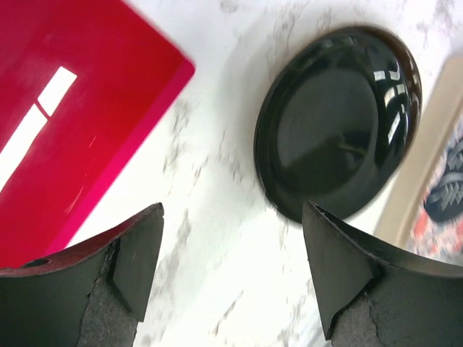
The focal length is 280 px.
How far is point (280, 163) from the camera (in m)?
0.218
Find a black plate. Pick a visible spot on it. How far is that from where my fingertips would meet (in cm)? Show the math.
Where the fingertips would meet: at (232, 210), depth ≈ 14.9 cm
Black plate: at (338, 119), depth ≈ 22.3 cm
Forward = object depth − fingertip depth = 22.3 − 14.9 = 7.4 cm
Right of the fingertips ≈ 8.2 cm
Down from the fingertips ≈ -6.2 cm
Distance = √(forward² + right² + down²) = √(7.4² + 8.2² + (-6.2)²) = 12.7 cm
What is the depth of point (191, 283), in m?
0.251
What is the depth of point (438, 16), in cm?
23.8
